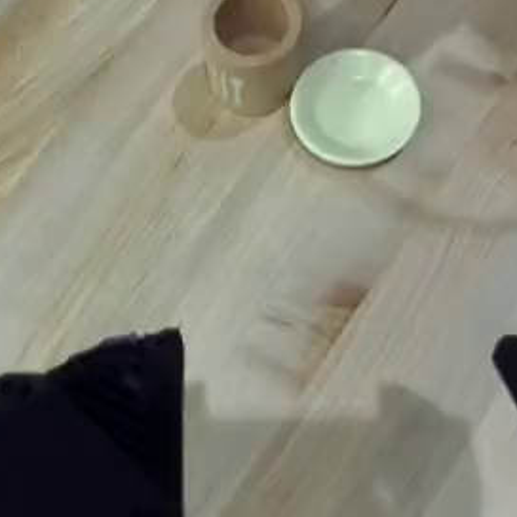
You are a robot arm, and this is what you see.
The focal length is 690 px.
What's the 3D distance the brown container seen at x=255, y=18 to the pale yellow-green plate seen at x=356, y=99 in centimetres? 8.1
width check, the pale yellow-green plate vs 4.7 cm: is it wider yes
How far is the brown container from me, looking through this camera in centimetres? 42.2
